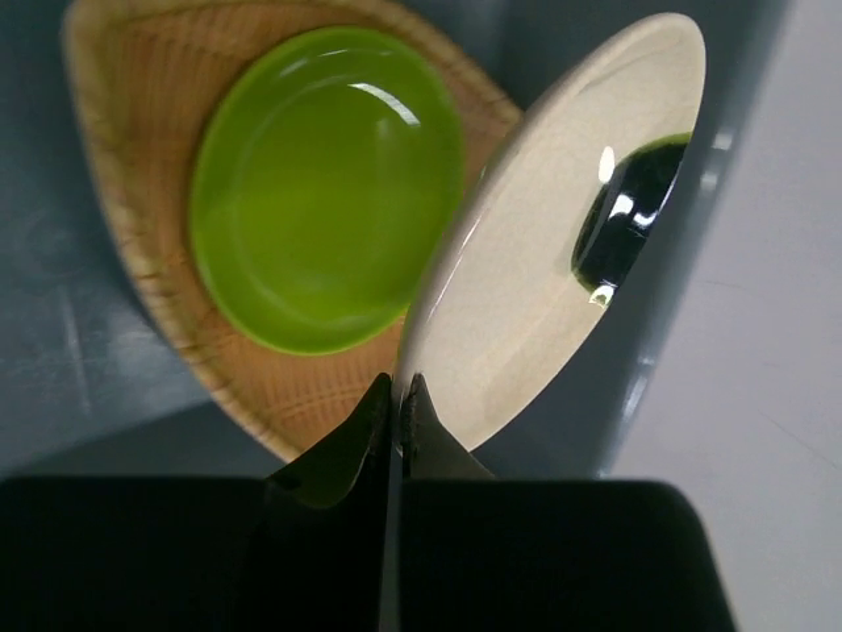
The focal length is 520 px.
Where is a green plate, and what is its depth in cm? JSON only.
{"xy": [329, 177], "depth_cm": 24.3}
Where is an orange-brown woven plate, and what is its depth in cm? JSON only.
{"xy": [153, 65], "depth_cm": 16.9}
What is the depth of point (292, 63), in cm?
20.6
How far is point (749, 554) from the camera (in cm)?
61.2
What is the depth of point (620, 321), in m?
0.29
